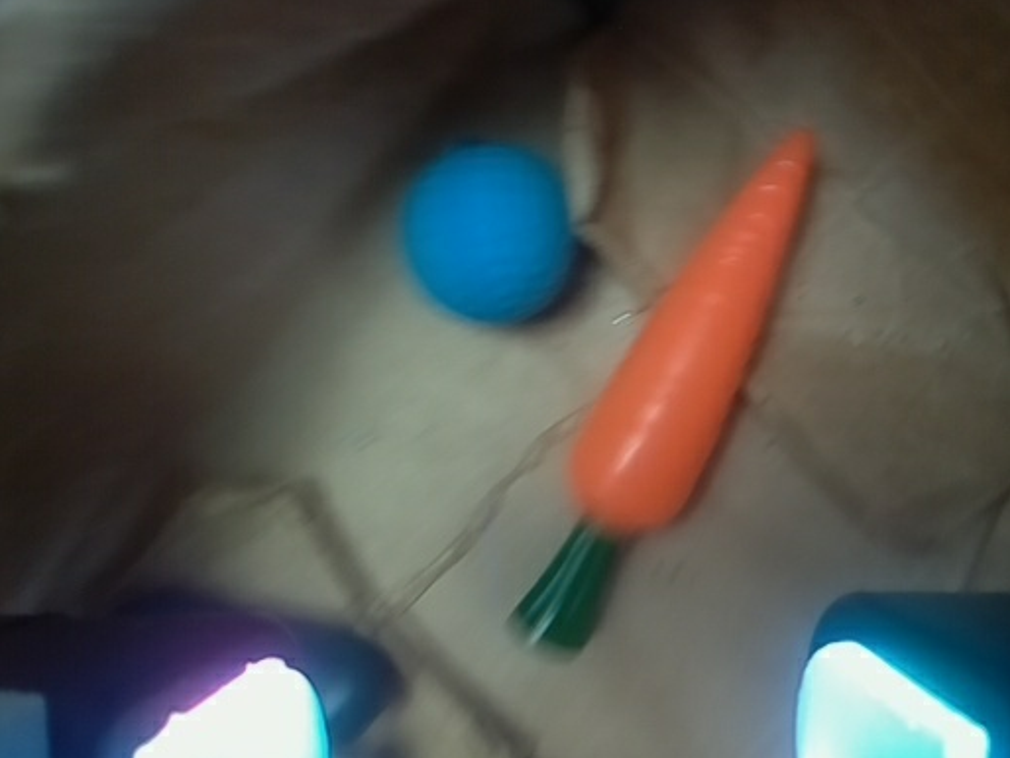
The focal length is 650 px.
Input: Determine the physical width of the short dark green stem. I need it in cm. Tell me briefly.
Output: Probably around 1.6 centimeters.
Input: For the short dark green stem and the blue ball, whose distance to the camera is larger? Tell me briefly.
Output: That's the short dark green stem.
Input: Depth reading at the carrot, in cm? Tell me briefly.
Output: Around 13.9 centimeters.
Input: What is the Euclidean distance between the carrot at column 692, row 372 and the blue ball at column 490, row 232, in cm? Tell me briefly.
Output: I get 5.1 centimeters.
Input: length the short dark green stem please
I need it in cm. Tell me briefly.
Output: 3.1 centimeters.
